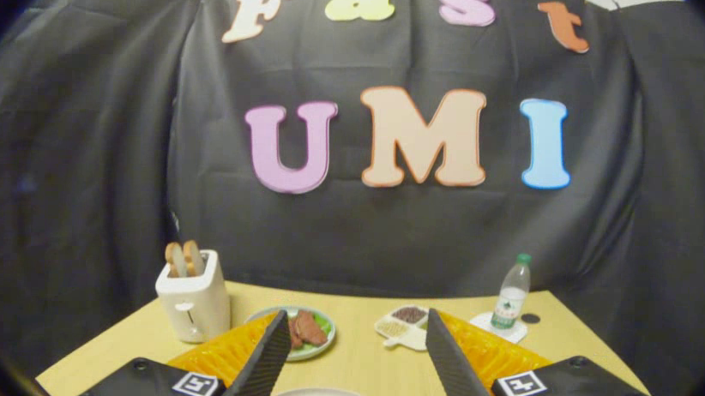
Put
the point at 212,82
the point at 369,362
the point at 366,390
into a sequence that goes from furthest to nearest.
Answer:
the point at 212,82 → the point at 369,362 → the point at 366,390

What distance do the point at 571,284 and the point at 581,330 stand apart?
1.017ft

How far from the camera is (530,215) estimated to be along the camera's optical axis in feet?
2.387

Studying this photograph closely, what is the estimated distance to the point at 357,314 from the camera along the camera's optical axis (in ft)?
2.219

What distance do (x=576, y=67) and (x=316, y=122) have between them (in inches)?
36.04

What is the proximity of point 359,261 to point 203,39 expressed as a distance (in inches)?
44.25

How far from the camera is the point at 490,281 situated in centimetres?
77.6

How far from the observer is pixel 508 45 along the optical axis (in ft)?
2.172

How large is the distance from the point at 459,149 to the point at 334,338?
65.4 centimetres

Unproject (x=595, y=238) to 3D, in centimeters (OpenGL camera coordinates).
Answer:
(79.1, -14.2, -65.2)

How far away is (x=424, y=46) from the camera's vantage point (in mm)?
714

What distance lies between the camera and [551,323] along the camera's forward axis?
520 millimetres

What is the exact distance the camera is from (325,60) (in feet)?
2.516

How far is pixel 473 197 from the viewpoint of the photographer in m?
0.755

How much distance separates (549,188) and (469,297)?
45.7cm

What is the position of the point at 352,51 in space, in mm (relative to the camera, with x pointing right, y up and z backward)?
(-5, 516, -750)

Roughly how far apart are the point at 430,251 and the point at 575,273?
1.775ft

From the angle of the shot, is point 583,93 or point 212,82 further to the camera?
point 212,82

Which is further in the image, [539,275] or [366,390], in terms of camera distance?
[539,275]

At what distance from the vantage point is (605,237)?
24.96 inches

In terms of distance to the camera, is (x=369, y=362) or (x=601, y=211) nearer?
(x=369, y=362)

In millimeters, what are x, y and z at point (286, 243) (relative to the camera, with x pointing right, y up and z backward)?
(-211, -163, -870)

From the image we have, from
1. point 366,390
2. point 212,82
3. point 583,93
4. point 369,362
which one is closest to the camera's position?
point 366,390
